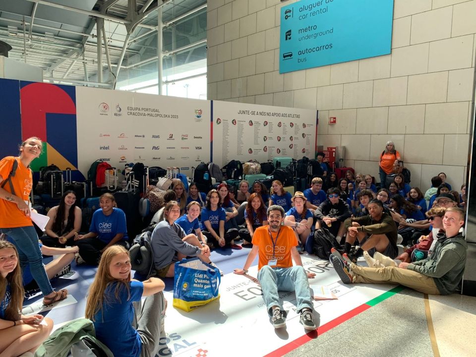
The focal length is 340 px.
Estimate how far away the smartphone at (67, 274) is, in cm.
449.6
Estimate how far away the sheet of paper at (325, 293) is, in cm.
397.9
